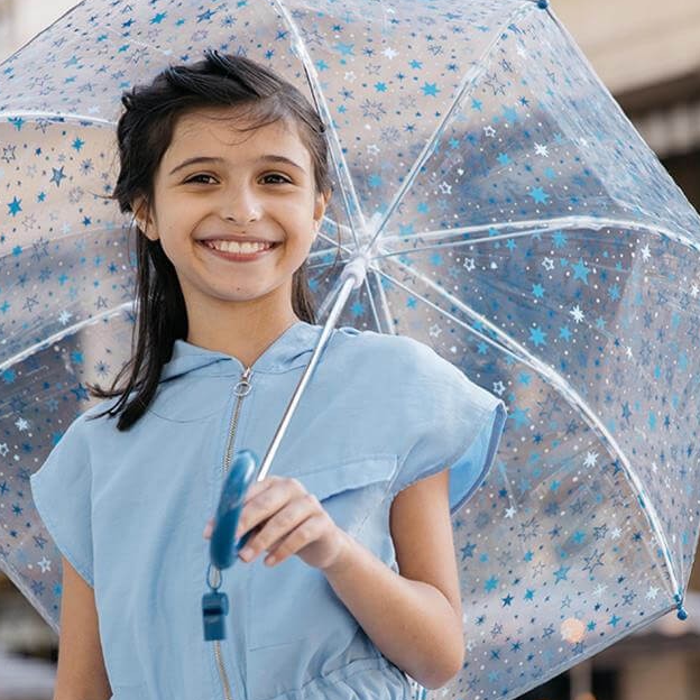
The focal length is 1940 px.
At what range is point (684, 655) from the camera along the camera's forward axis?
10997 mm

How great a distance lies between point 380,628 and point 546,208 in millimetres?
965

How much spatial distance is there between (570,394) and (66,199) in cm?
81

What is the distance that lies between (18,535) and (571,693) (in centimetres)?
908

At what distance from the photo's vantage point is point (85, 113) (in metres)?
2.81

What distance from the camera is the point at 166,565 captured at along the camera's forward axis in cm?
220

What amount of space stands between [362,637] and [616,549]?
2.57 feet

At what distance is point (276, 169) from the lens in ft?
7.38

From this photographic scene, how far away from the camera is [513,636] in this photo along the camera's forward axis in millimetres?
2764

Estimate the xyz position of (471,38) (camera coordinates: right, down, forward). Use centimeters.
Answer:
(17, -45, 278)

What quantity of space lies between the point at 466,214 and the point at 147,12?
1.86ft

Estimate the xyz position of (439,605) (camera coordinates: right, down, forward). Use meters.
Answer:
(0.10, 0.28, 2.15)

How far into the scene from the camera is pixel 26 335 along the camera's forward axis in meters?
2.96

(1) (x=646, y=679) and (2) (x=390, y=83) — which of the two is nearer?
(2) (x=390, y=83)

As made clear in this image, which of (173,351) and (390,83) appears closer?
(173,351)

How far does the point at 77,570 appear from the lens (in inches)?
92.7

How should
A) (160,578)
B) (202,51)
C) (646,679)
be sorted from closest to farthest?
(160,578)
(202,51)
(646,679)

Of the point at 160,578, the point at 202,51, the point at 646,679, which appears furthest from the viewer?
the point at 646,679

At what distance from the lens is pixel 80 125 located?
9.33 ft

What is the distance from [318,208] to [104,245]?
0.64 meters

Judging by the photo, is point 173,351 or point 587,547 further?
point 587,547

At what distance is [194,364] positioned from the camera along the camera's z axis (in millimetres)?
2324

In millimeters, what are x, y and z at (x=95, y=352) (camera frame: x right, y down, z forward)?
(-385, 4, 2932)
